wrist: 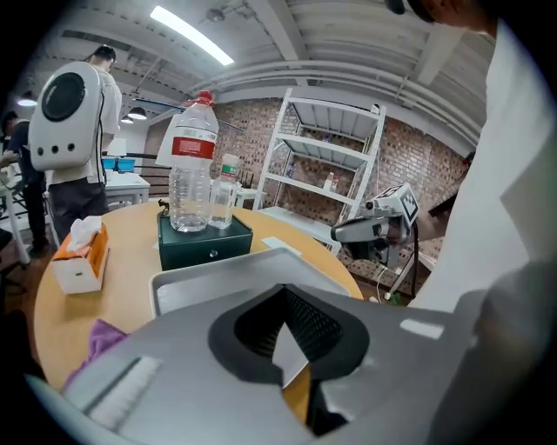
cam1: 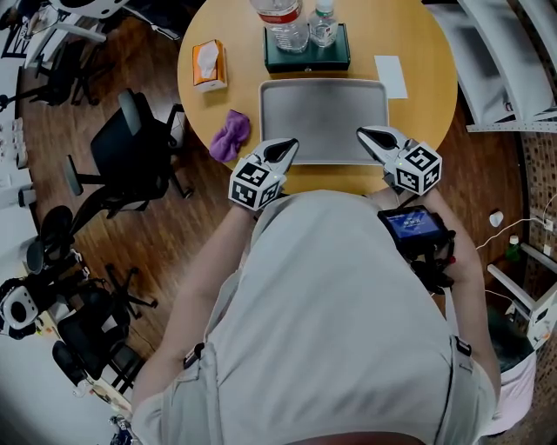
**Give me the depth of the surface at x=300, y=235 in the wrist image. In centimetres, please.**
69.8

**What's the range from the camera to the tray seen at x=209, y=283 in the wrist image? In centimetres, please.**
23.6

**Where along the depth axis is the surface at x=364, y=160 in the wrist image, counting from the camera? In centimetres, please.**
90.4

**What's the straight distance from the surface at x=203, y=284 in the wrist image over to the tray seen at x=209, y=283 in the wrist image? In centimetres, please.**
1.1

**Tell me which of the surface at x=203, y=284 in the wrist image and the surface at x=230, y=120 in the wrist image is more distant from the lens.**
surface at x=230, y=120 in the wrist image

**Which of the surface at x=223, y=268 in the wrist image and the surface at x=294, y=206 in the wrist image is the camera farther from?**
surface at x=294, y=206 in the wrist image

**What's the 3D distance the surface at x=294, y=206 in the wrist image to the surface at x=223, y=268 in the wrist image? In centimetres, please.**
166.1

